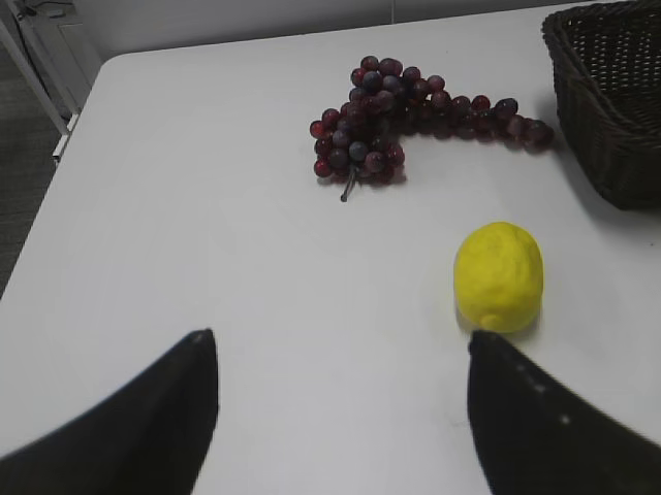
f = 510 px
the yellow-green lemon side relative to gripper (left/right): Right
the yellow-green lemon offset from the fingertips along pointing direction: 20.4 cm
